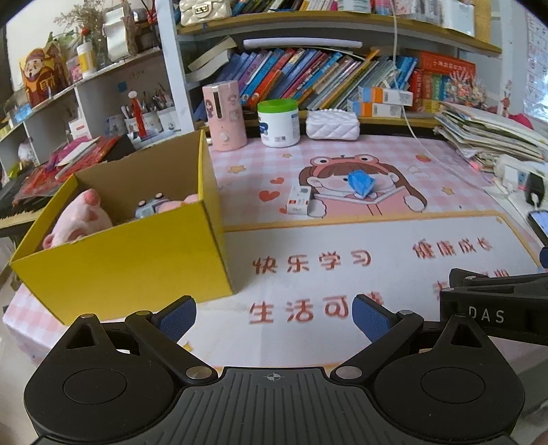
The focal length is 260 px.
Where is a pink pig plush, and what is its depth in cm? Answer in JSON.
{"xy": [82, 218], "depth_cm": 21.6}
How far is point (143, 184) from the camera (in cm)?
37.1
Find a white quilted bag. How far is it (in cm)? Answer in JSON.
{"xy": [324, 124], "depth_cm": 54.2}
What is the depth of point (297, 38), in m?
0.51
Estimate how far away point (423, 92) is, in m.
0.62
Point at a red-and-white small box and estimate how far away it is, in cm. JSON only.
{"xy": [299, 195], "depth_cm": 37.5}
